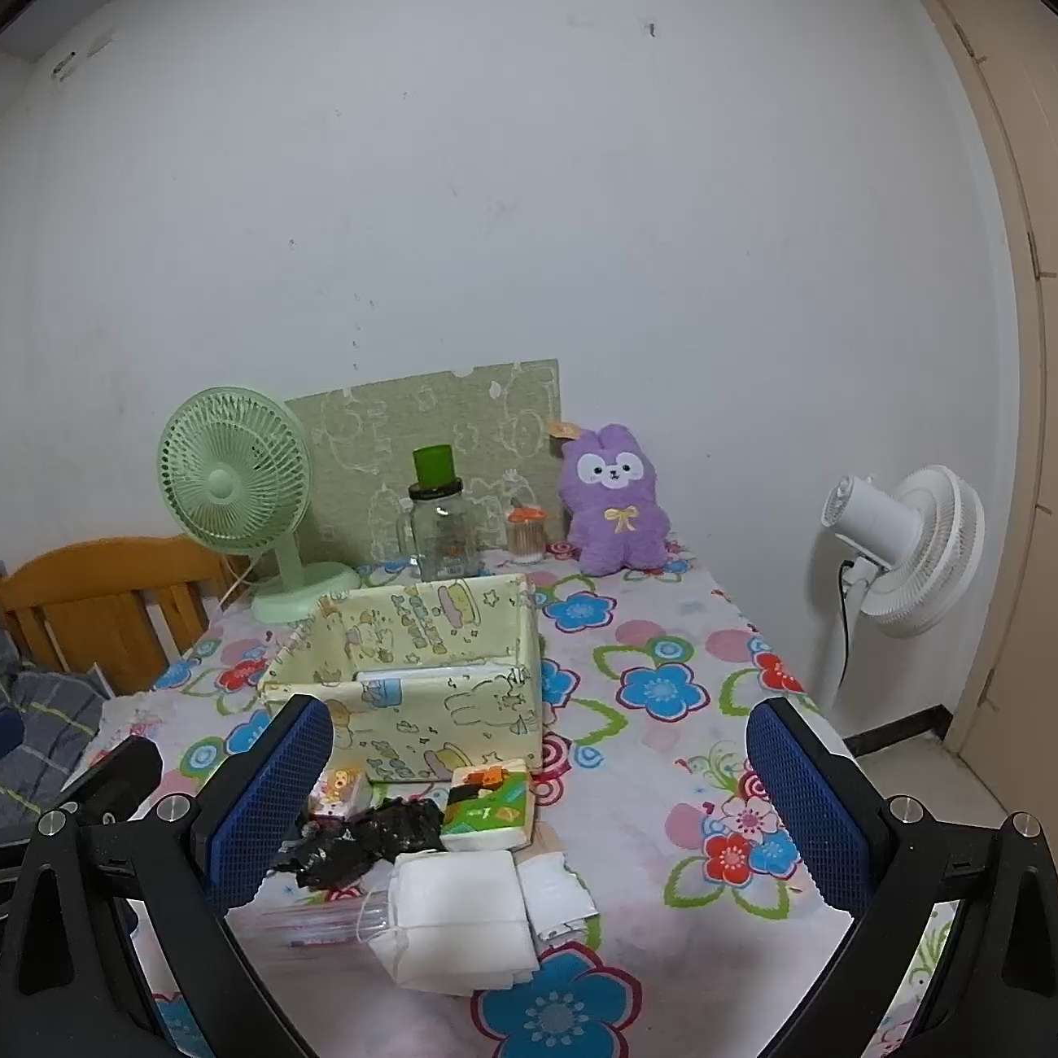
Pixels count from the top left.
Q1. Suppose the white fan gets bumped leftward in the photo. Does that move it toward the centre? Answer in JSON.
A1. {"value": "yes"}

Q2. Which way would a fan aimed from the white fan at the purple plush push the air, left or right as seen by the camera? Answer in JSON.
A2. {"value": "left"}

